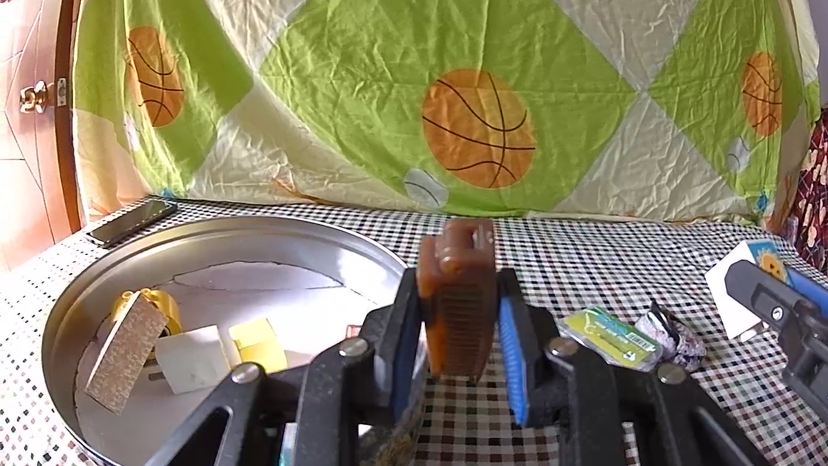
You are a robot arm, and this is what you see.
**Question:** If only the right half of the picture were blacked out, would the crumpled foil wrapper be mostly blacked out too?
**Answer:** yes

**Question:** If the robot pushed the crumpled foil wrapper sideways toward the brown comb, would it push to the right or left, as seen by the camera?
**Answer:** left

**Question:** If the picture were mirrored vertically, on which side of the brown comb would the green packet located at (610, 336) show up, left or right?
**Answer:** right

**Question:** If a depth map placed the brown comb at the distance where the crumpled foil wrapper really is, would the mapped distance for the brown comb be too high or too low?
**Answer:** too high

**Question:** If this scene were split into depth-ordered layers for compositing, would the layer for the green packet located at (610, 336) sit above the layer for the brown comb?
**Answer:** no

